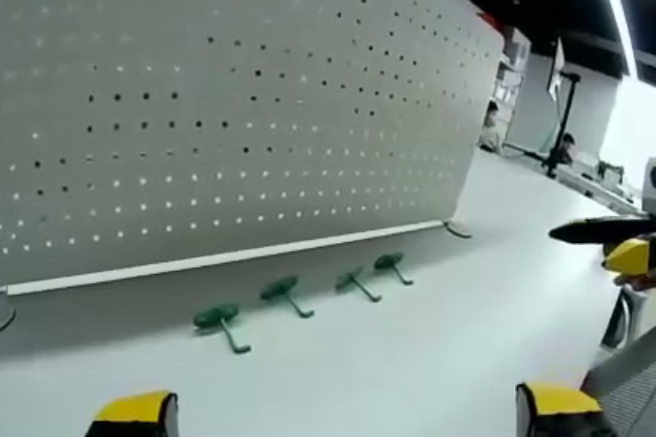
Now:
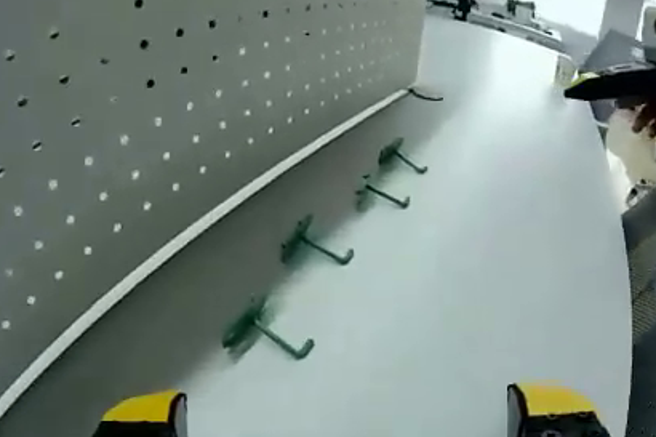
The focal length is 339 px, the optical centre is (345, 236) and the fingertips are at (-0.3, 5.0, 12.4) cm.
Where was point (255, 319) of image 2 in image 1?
[222, 319]
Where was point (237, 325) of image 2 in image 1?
[208, 314]
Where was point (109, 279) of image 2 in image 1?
[133, 259]
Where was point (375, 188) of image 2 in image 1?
[358, 281]
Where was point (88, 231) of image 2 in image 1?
[126, 223]
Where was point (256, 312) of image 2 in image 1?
[226, 316]
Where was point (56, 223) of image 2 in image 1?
[109, 207]
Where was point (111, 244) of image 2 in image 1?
[136, 239]
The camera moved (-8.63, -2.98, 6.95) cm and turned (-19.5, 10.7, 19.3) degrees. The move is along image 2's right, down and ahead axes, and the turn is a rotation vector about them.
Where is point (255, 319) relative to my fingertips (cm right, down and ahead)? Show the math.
In image 1: (222, 319)
Lens distortion: small
Corrected for the turn = (222, 319) rotated by (19.5, -10.7, -19.3) degrees = (170, 254)
Parallax in x = 170 - 255 = -85 px
Pixels from centre = 170 - 345 = -175 px
Depth = (focal length · move right - pixels from centre · move ahead) / parallax = (339 · (-8.63) - (-175) · 6.95) / (-85) = (-2925.57 - (-1216.25)) / (-85) = -1709.32 / (-85) = 20.1 cm
Right of the camera ≈ -5.6 cm
Down from the camera ≈ 5.1 cm
From the fingertips = (right, down, depth) - fingertips = (-5.6, 5.1, 20.1) - (-0.3, 5.0, 12.4) = (-5.3, 0.1, 7.7) cm
Between the fingers? no
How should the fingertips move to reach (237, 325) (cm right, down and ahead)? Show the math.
In image 1: (208, 314)
Lens distortion: small
Corrected for the turn = (208, 314) rotated by (19.5, -10.7, -19.3) degrees = (153, 254)
Parallax in x = 153 - 237 = -84 px
Pixels from centre = 153 - 345 = -192 px
Depth = (focal length · move right - pixels from centre · move ahead) / parallax = (339 · (-8.63) - (-192) · 6.95) / (-84) = (-2925.57 - (-1334.4)) / (-84) = -1591.17 / (-84) = 18.9 cm
Right of the camera ≈ -6.4 cm
Down from the camera ≈ 5.3 cm
From the fingertips = (right, down, depth) - fingertips = (-6.4, 5.3, 18.9) - (-0.3, 5.0, 12.4) = (-6.1, 0.3, 6.5) cm
Between the fingers? no
